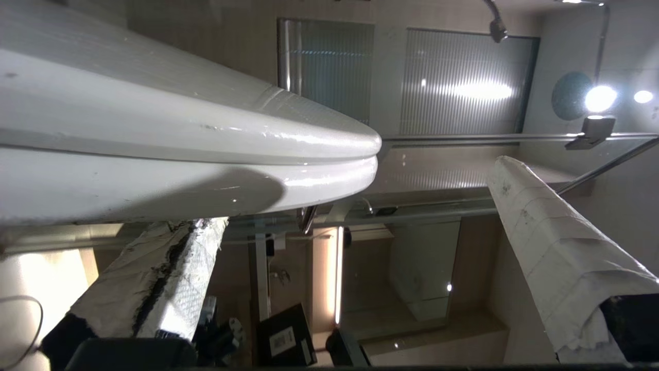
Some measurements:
**Question:** Give me the depth of the spot at (512,195). Use centimetres.
**Answer:** 11.5 centimeters

**Question:** Roughly how far is the spot at (514,211) from the spot at (512,195) in the actual scene (centimetres)?
**Answer:** 0.8 centimeters

**Question:** What's the distance to the spot at (514,211) from the camera position (centimetres)?
**Answer:** 11.0 centimeters

